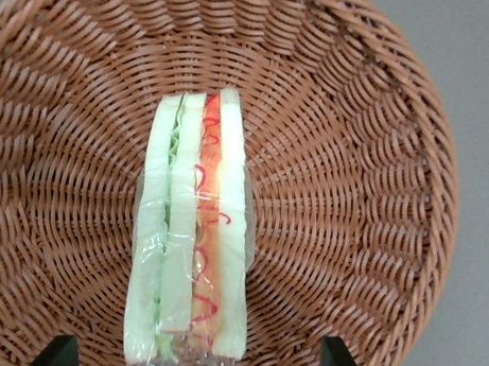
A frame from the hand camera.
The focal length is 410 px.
Q: I'm aiming for the basket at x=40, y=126: left or right from here?
A: left
Q: The basket — how far ahead of the fingertips along the approach axis in cm?
A: 11.1
Q: In the end effector frame, what up/down move lines me up with the basket in cm? Use signs: + is down.
A: -8.9
